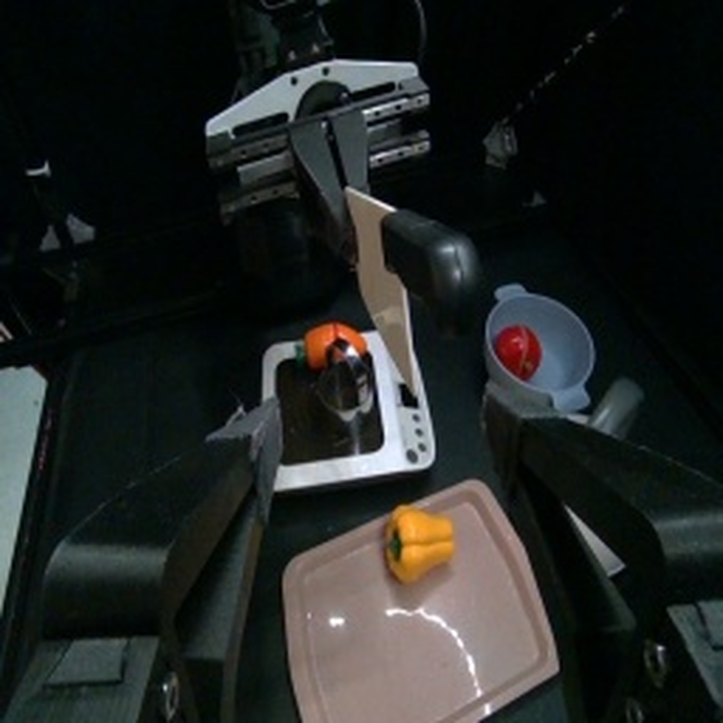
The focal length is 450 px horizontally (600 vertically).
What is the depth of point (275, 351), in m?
0.535
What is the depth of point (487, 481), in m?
0.466
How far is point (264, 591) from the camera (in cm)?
40.7
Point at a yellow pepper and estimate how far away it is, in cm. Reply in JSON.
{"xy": [419, 538], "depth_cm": 38.9}
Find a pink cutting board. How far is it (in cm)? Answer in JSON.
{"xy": [368, 636], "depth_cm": 38.3}
